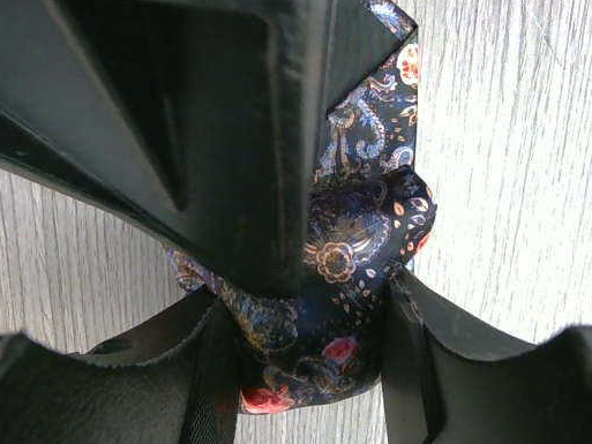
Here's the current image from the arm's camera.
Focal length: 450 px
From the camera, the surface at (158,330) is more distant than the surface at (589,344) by 0.052 m.
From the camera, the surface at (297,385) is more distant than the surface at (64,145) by 0.034 m.
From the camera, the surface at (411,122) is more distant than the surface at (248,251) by 0.045 m.
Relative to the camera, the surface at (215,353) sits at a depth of 0.079 m.
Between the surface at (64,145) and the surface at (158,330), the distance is 0.036 m.
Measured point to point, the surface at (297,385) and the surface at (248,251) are 0.039 m apart.
